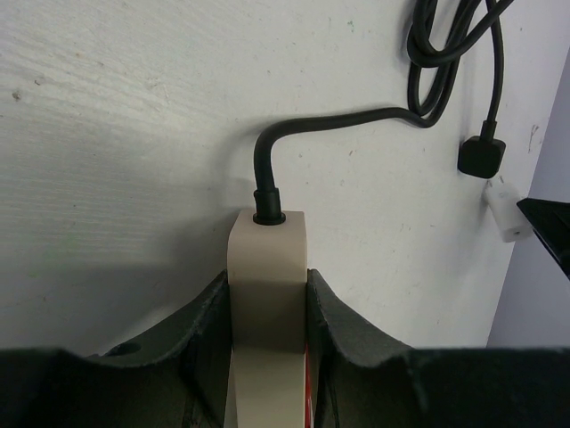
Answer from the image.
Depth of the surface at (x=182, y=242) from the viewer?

approx. 14.2 cm

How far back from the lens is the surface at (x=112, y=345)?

approx. 12.9 cm

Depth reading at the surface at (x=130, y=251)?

approx. 12.7 cm

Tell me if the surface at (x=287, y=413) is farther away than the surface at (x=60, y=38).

yes

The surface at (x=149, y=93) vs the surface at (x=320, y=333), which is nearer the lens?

the surface at (x=320, y=333)

